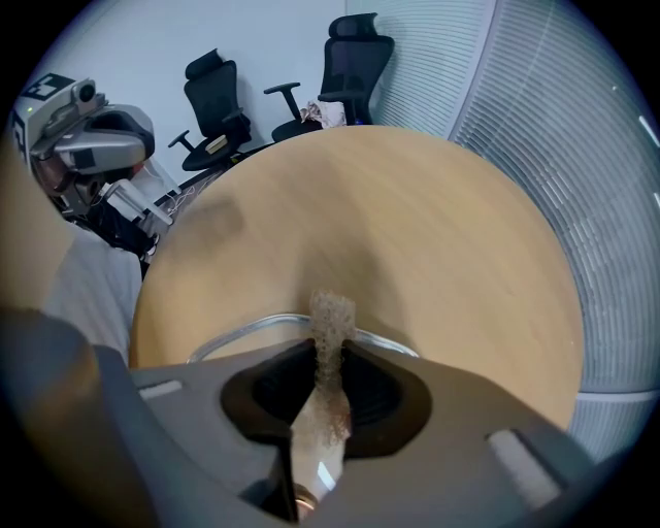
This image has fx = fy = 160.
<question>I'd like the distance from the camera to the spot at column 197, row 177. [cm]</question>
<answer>133.8cm.</answer>
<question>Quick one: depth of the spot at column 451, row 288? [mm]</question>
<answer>148mm or so.</answer>
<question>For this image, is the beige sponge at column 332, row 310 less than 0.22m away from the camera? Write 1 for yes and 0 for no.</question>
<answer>1</answer>
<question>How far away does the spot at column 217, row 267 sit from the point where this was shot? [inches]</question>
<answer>The camera is 6.5in from the spot at column 217, row 267.</answer>
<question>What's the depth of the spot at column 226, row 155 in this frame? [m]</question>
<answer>0.832m.</answer>
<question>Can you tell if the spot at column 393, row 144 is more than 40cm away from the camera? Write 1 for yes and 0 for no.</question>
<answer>0</answer>
